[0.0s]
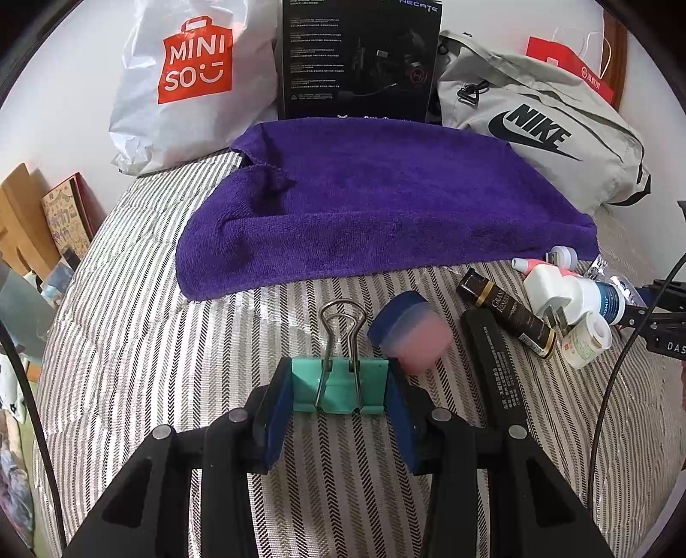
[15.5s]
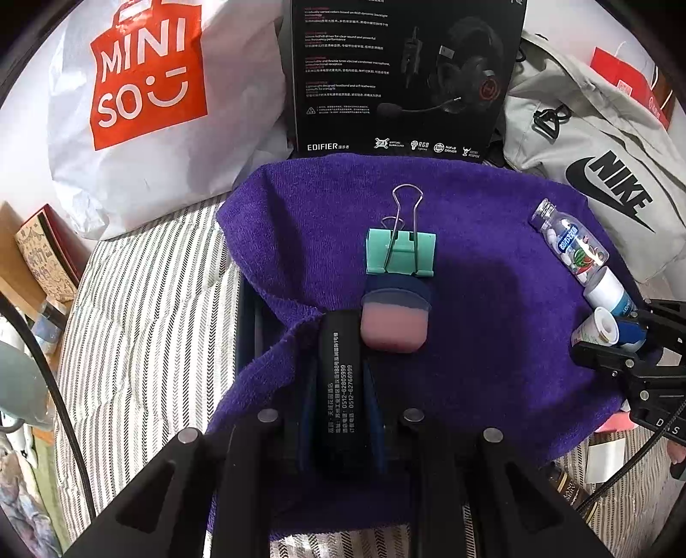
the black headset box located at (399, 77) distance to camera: 161 millimeters
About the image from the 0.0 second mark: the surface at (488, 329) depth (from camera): 129 millimeters
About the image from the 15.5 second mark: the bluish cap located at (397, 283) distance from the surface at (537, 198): 198 millimeters
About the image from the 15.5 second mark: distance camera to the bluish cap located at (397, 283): 129 millimeters
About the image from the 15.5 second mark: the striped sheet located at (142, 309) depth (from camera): 147 millimeters
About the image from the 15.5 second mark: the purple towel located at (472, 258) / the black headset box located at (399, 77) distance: 164 millimeters
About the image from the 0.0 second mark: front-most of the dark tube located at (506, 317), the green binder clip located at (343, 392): the green binder clip
